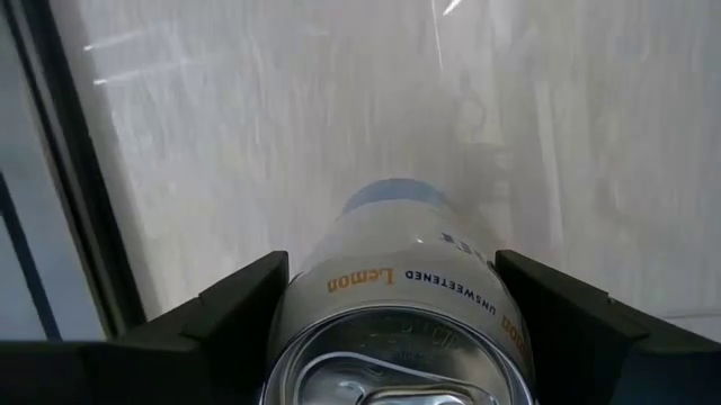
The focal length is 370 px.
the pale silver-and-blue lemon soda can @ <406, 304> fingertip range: 0.038 meters
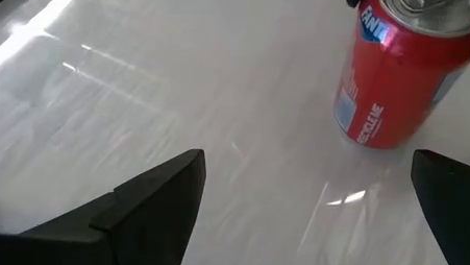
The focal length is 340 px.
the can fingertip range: 0.083 meters
